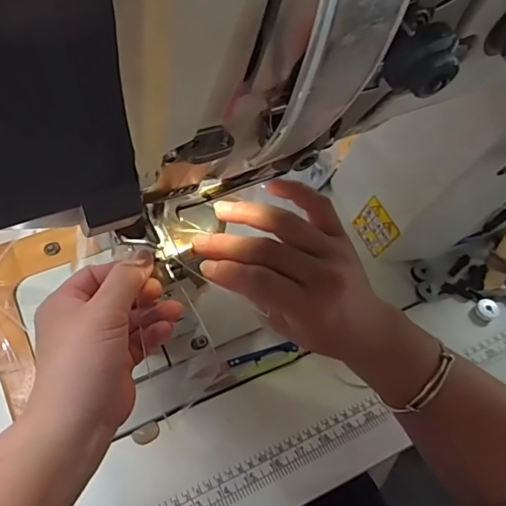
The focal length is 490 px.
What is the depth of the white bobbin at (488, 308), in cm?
51.7
